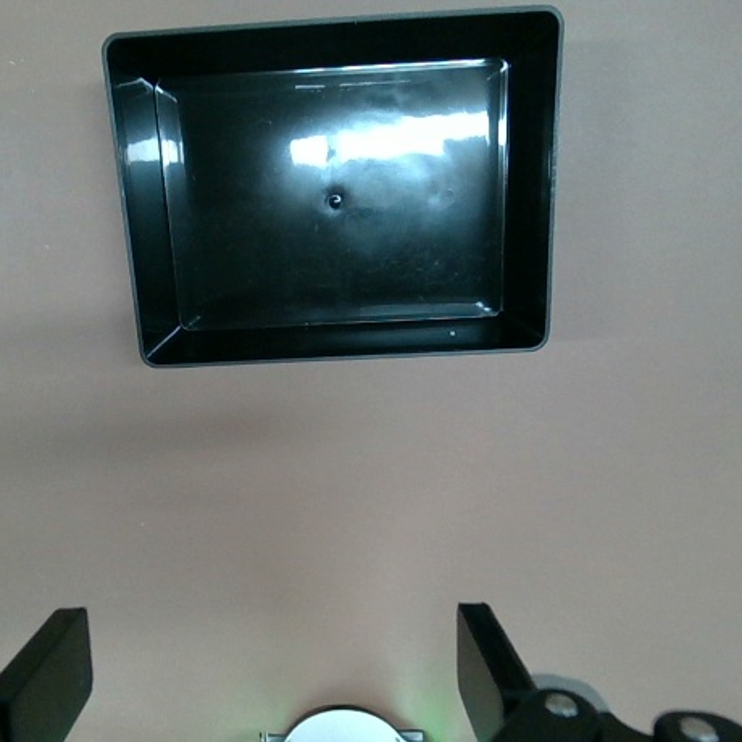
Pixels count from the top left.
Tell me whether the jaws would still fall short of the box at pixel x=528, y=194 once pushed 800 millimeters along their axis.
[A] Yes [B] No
[B]
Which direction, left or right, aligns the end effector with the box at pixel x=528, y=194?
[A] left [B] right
[B]
